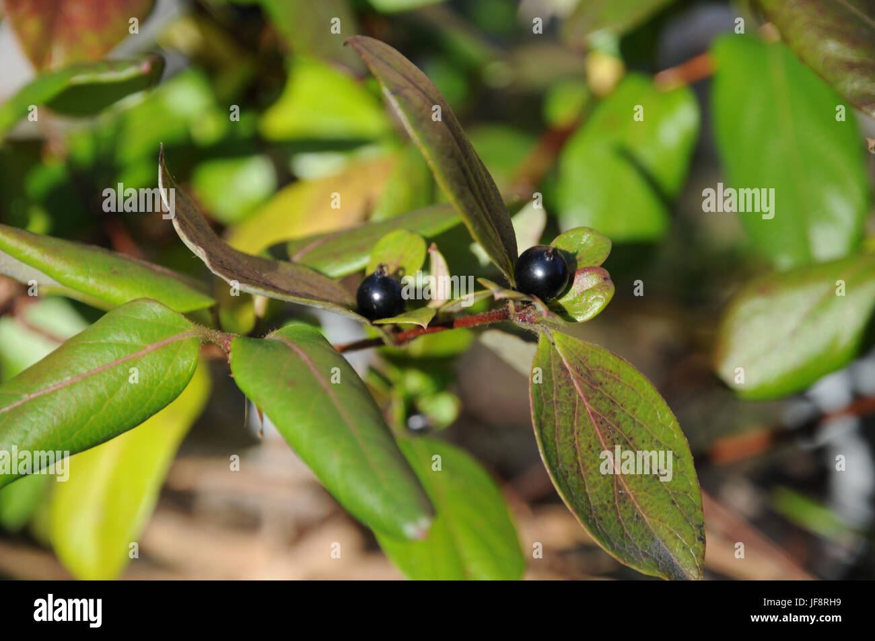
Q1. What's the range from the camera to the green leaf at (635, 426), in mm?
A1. 120 mm

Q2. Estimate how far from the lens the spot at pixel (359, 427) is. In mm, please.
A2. 107 mm

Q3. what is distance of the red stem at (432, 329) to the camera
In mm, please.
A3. 124 mm

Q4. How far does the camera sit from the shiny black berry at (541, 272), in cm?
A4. 11.5 cm

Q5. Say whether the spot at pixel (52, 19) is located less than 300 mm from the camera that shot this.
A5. Yes

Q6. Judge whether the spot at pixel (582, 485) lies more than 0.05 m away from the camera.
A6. Yes

